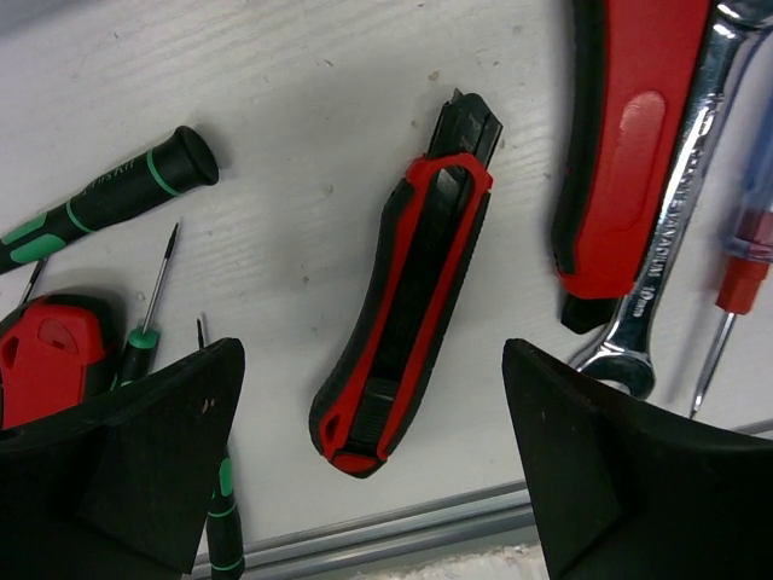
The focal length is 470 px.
the wrench at (619, 359) horizontal side vs hand ... right
the wrench at (619, 359) distance along gripper axis ... 20 millimeters
sideways alignment to the red-and-black handle at (366, 405) ... 3 millimeters to the left
